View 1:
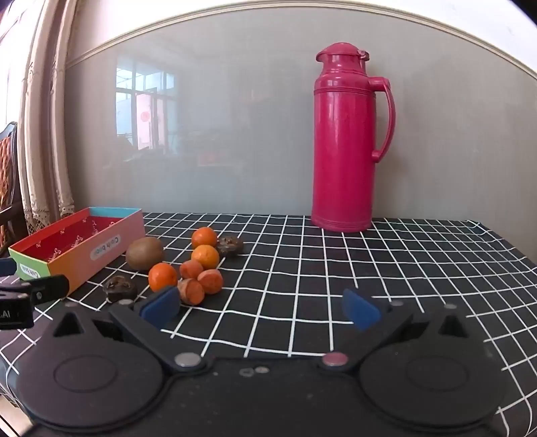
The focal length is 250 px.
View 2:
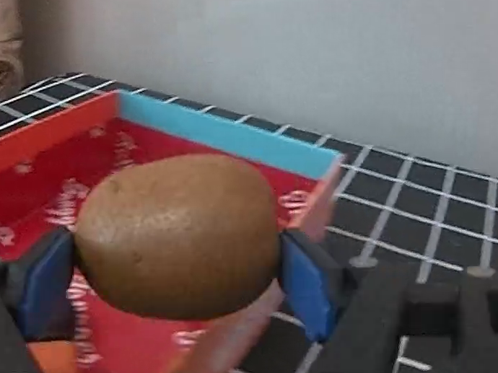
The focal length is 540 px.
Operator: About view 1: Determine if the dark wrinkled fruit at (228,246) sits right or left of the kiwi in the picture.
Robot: right
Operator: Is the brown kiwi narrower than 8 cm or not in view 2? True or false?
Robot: true
